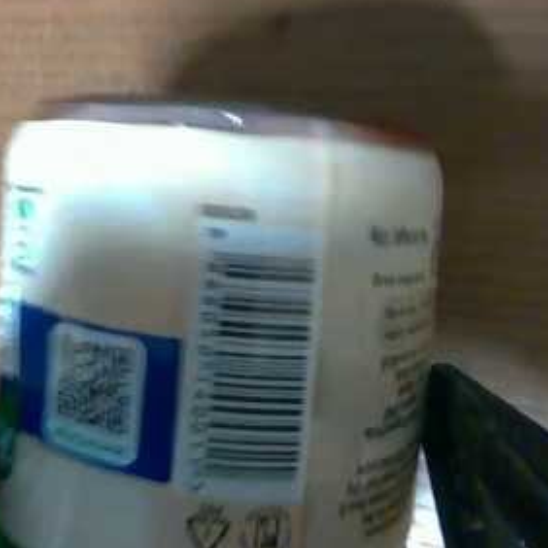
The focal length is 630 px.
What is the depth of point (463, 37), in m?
0.122
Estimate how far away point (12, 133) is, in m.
0.157
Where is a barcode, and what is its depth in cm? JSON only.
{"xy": [251, 354], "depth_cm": 7.5}
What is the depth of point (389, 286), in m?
0.081
